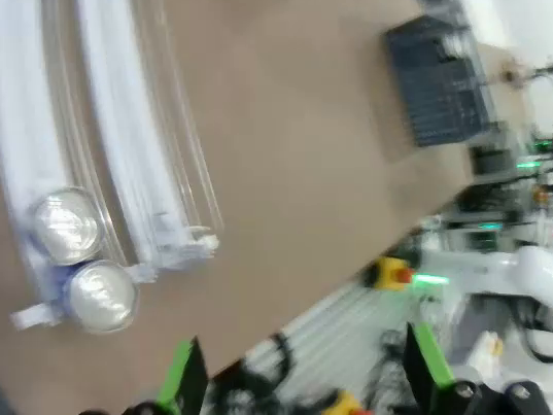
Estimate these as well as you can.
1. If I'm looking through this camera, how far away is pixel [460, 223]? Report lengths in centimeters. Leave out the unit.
279.2
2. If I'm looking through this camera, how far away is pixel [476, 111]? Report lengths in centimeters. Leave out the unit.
82.7
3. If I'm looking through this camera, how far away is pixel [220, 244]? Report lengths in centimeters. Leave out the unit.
46.1
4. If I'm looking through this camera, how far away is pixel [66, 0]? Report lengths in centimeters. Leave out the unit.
34.4
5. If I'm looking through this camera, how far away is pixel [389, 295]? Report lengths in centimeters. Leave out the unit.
91.6
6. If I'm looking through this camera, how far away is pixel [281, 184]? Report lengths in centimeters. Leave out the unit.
53.5
